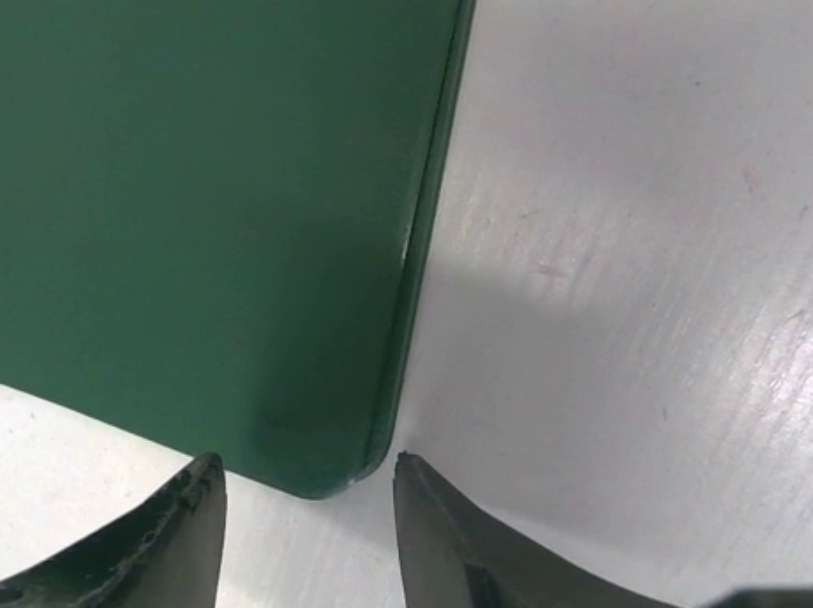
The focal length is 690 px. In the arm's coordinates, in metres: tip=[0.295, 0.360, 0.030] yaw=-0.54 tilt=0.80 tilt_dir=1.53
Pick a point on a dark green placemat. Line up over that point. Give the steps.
Dark green placemat: pixel (127, 191)
Where the gripper would land: (331, 457)
Gap right in the image: about -0.055 m
Gap up in the image: about 0.062 m
Image right, in the arm's axes = (cos(yaw), sin(yaw)) = (cos(-0.54), sin(-0.54)) = (0.858, -0.514)
Image up, in the arm's axes = (-sin(yaw), cos(yaw)) = (0.514, 0.858)
Move = gap right * image right + gap up * image up = -0.055 * (0.858, -0.514) + 0.062 * (0.514, 0.858) = (-0.015, 0.081) m
New position = tip + move = (0.295, 0.360) + (-0.015, 0.081) = (0.280, 0.441) m
Distance to move = sqrt((-0.015)^2 + 0.081^2) = 0.082 m
Lined up before moving (within 0.02 m)? 0.082 >= 0.02, so no
